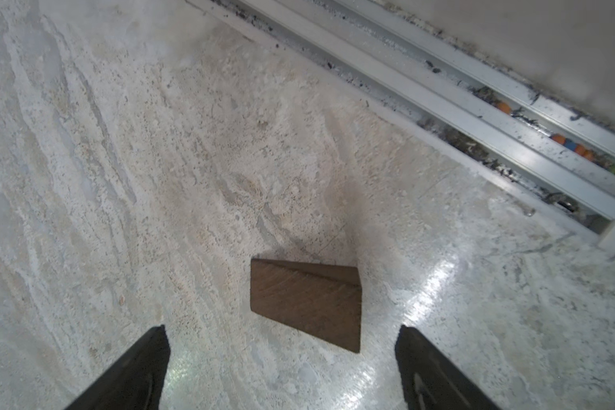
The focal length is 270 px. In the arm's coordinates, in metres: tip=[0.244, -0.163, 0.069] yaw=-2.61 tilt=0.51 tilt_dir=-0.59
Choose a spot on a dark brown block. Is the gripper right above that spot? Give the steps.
Dark brown block: pixel (303, 295)
Where the gripper would land: (297, 296)
Error right in the image ≈ 0.003 m
Error up in the image ≈ 0.002 m
Image right, in the arm's axes = (cos(yaw), sin(yaw)) = (cos(-2.61), sin(-2.61)) = (-0.862, -0.507)
Image up, in the arm's axes = (-sin(yaw), cos(yaw)) = (0.507, -0.862)
Move = error right × image right + error up × image up = 0.003 × (-0.862, -0.507) + 0.002 × (0.507, -0.862) = (-0.002, -0.003) m
Target = tip + move = (0.244, -0.163) + (-0.002, -0.003) = (0.242, -0.166) m
Length of the move = √((-0.002)² + (-0.003)²) = 0.004 m
Lined up (within 0.02 m)? 0.004 < 0.02, so yes
